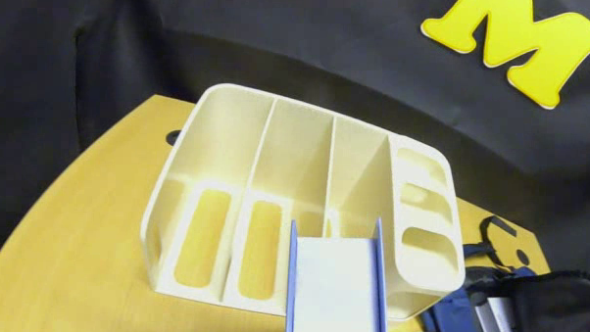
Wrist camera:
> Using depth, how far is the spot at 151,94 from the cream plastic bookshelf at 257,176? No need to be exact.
0.42 metres
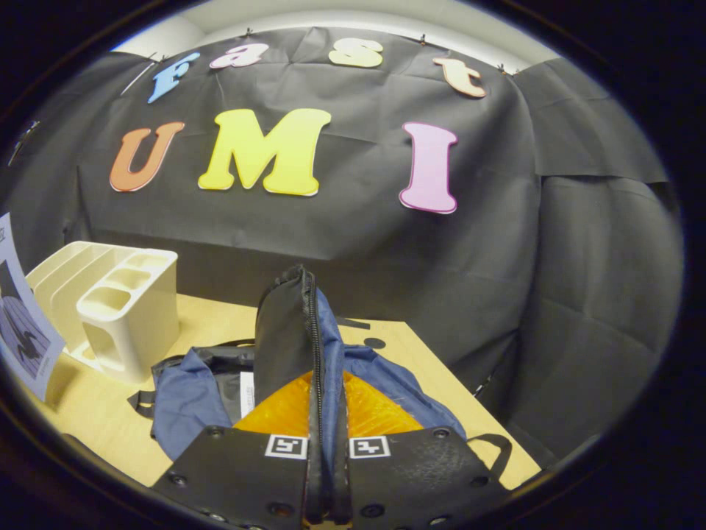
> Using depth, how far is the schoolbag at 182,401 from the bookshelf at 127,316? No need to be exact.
0.15 metres
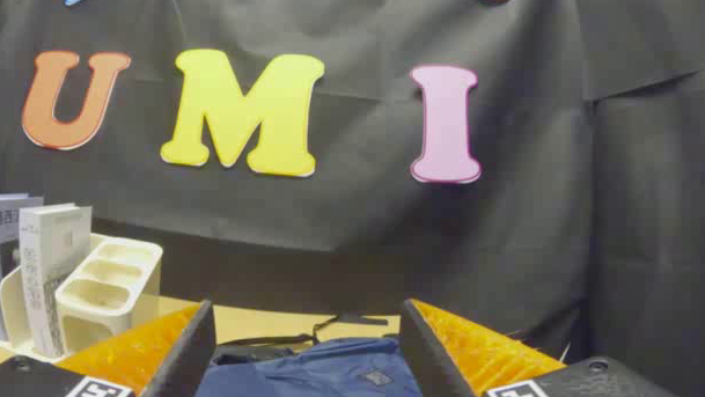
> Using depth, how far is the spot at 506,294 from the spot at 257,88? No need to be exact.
0.81 metres
